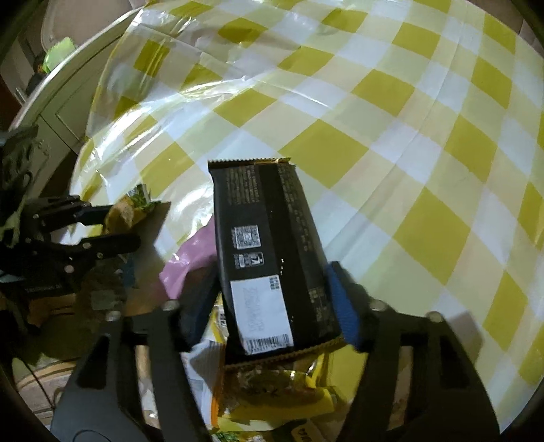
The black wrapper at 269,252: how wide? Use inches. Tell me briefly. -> Maybe 2.3in.
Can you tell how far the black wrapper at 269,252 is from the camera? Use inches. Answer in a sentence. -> That's 4.3in.
